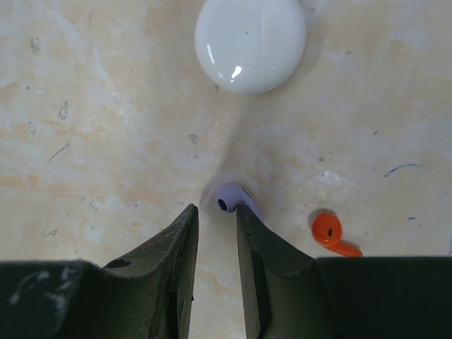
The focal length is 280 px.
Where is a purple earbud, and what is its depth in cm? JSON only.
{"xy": [229, 194], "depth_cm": 15.2}
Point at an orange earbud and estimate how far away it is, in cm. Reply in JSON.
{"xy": [327, 229], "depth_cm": 14.1}
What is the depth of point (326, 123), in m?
0.139
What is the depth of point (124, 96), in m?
0.152
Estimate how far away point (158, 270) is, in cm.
6.6
